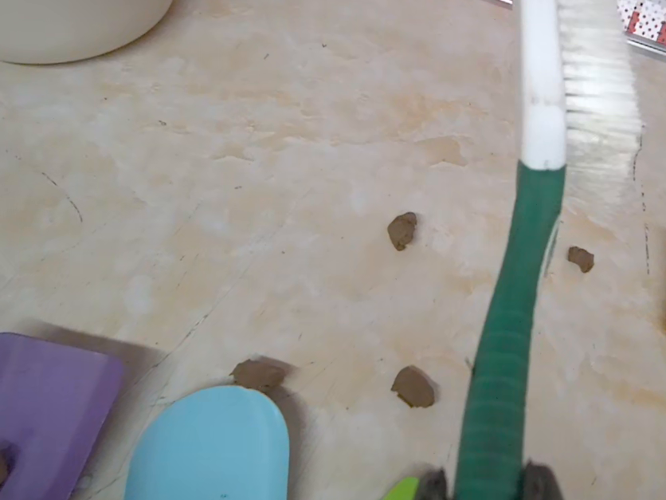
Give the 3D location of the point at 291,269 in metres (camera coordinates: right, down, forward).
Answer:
(-0.022, 0.010, 0.358)

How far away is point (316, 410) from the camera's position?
0.31m

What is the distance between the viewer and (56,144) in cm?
41.7

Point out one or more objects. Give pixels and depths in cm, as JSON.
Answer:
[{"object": "brush", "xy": [506, 352], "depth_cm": 9.2}]

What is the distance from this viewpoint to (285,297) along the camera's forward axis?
0.35 m

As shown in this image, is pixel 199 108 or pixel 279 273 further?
pixel 199 108

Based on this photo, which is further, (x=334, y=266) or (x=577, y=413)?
(x=334, y=266)

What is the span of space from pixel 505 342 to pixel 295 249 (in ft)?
0.91

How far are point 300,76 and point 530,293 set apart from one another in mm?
383

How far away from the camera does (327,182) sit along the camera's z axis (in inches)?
15.46

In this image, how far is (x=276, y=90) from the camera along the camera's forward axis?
0.44 metres

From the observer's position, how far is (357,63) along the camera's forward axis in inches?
17.96

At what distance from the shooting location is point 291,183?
393 mm

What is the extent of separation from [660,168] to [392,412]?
0.933 feet

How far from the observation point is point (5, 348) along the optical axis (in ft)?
1.05

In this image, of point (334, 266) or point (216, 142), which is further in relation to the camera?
point (216, 142)

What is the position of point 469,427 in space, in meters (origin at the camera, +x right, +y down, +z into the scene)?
(0.023, 0.027, 0.088)

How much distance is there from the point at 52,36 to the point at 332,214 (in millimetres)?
223
